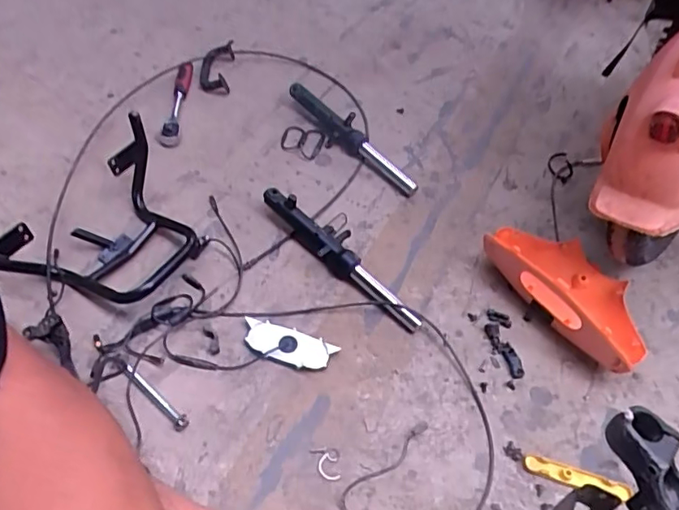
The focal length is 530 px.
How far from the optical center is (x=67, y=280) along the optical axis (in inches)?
33.69

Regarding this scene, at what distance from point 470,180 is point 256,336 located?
65.9cm

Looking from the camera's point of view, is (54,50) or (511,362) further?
(54,50)

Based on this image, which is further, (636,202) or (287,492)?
(636,202)

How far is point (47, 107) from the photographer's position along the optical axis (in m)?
1.084

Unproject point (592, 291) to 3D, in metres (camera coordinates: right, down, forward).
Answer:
(0.460, 0.067, 0.966)

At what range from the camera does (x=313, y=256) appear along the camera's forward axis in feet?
3.192

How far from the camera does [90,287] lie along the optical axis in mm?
850

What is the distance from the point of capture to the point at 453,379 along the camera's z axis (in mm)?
861

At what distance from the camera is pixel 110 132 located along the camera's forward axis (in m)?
1.028

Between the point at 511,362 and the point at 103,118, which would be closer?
the point at 511,362

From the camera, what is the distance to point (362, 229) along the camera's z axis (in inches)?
41.71

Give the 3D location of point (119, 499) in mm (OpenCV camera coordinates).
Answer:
(-100, 112, 243)

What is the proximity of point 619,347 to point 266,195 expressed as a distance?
661 millimetres

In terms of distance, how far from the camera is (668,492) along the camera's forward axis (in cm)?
42.5

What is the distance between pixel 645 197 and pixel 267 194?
2.079 feet

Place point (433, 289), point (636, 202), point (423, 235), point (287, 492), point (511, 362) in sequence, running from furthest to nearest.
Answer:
point (423, 235) > point (433, 289) > point (511, 362) > point (636, 202) > point (287, 492)

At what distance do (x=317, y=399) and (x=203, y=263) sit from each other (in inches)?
12.56

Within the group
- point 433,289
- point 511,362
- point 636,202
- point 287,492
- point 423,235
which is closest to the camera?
point 287,492

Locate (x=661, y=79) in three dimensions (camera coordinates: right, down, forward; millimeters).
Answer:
(460, -251, 759)

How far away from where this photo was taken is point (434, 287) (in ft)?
3.223

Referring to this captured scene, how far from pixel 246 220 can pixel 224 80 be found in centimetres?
35.0

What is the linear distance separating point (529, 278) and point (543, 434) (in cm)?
25.8
